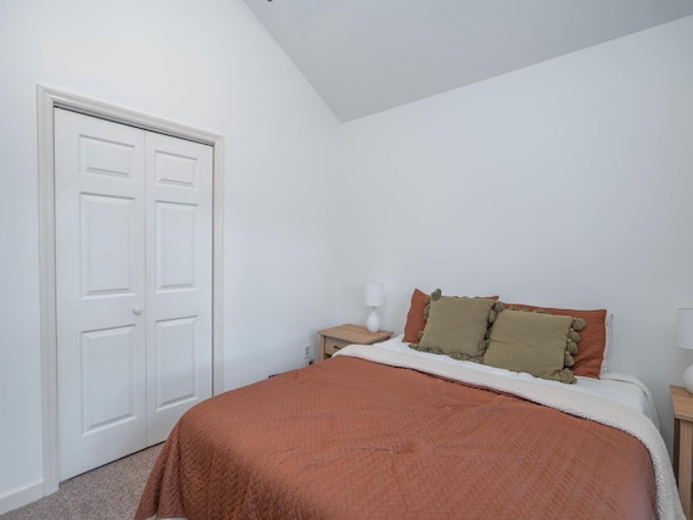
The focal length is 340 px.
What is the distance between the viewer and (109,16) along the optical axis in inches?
74.4

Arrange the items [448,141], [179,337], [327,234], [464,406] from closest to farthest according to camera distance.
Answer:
1. [464,406]
2. [179,337]
3. [448,141]
4. [327,234]

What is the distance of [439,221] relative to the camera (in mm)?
2822

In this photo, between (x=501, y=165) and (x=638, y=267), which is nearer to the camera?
(x=638, y=267)

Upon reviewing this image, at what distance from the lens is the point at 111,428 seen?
199 centimetres

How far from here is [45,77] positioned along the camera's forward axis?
5.55 ft

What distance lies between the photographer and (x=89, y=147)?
1.88m

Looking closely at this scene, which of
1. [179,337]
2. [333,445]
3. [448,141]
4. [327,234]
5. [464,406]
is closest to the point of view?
[333,445]

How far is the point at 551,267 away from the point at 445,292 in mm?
758

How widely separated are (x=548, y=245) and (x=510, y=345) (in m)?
0.80

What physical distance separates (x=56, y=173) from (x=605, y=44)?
3220 millimetres

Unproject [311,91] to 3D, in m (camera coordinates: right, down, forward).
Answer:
(-0.33, -1.54, 3.15)

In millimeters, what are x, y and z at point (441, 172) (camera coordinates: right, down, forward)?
(762, -707, 2799)

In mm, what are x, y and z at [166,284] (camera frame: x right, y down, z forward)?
(-1192, 160, 2235)

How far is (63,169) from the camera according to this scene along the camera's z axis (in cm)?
179

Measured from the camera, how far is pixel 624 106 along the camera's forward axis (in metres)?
2.08

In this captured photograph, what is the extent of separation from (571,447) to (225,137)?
260 cm

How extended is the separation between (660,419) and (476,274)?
129cm

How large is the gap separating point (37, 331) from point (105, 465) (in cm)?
90

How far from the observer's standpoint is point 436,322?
89.8 inches

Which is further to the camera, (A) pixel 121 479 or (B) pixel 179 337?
(B) pixel 179 337

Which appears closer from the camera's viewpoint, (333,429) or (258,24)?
(333,429)

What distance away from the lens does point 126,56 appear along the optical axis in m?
1.96
